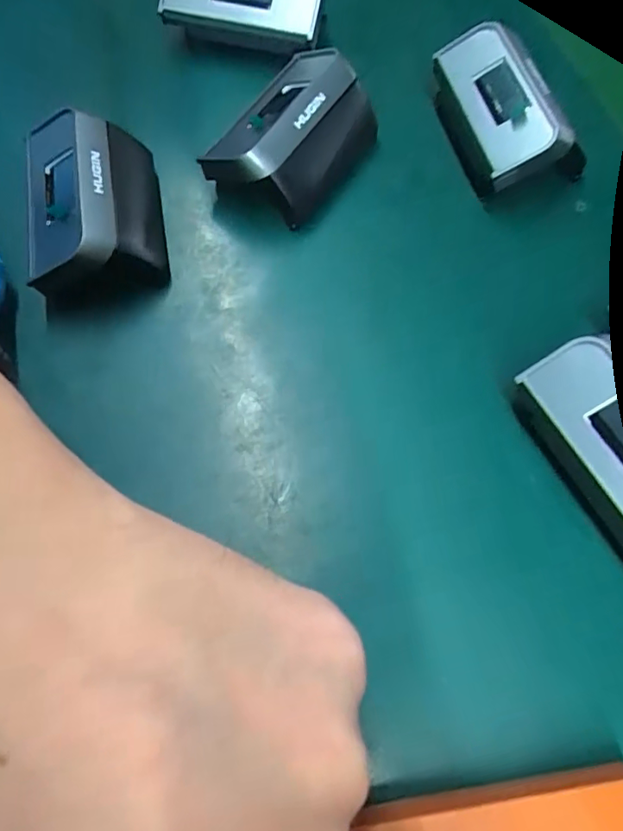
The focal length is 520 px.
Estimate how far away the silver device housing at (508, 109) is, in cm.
22.2
